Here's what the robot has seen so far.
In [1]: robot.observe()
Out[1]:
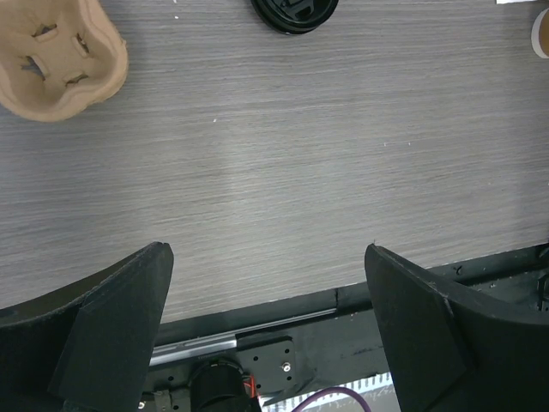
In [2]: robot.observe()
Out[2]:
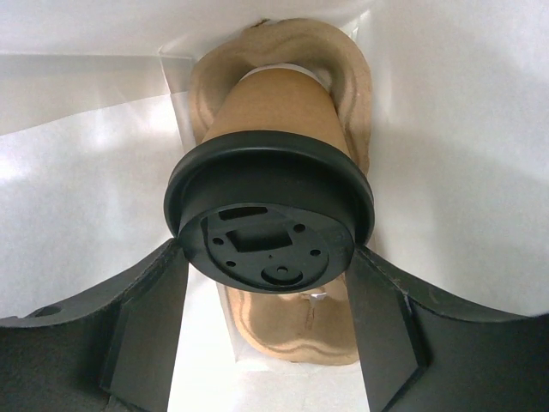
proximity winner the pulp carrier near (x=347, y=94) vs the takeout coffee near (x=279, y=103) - The takeout coffee
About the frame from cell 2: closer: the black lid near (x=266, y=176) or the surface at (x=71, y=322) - The surface at (x=71, y=322)
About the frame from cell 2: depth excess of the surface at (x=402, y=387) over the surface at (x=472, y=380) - 2.5 cm
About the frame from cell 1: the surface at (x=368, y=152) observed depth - 40.3 cm
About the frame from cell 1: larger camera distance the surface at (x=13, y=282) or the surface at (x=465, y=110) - The surface at (x=465, y=110)
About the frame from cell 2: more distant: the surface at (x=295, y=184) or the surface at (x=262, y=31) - The surface at (x=262, y=31)
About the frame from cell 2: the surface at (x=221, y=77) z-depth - 19.8 cm
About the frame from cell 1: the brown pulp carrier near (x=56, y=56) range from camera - 30.1 cm
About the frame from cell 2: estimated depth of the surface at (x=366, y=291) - 11.4 cm
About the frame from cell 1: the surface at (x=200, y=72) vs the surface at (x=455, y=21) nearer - The surface at (x=200, y=72)
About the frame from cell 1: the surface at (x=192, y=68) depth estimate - 33.4 cm
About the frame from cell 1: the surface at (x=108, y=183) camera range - 33.5 cm
